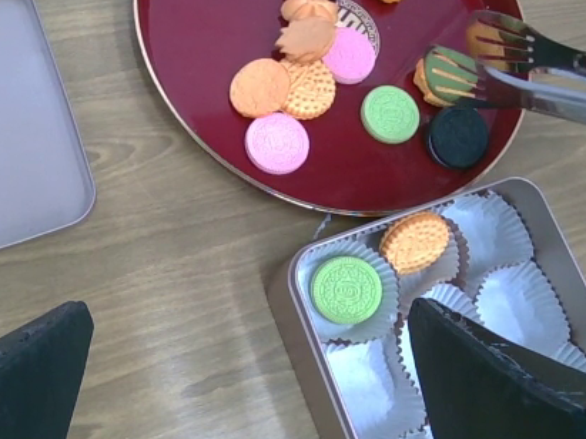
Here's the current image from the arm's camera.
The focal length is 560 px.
In this image, should the gripper shift left or right to narrow the gap between itself and the green cookie at pixel column 345, row 290? -> right
To put the green cookie at pixel column 345, row 290 at the orange cookie at pixel column 260, row 86, which way in the frame must it move? Answer with up or down. -> up
quick one: gripper goes right, does it move toward the red plate at pixel column 203, row 29? -> no
Need to move the gripper away from the pink cookie at pixel column 275, row 137 — which way sideways should it go? -> left
